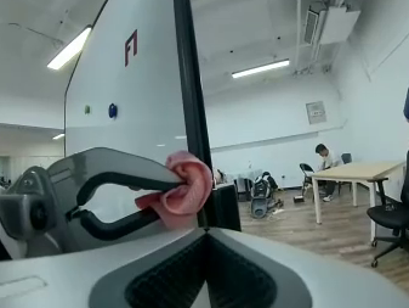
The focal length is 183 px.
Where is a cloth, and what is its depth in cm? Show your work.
Pixel: (184, 186)
Edge pixels: (160, 217), (202, 161)
Span in pixels = √((202 - 160)² + (217 - 161)²) = 70 px
Real span ≈ 5.7 cm
Depth = focal length × real span / span in pixels = 183 × 5.7 / 70 = 14.9 cm
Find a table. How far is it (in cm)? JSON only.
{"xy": [364, 173], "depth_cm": 171.3}
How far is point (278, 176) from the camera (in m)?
4.865
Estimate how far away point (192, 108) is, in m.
0.177
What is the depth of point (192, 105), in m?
0.177
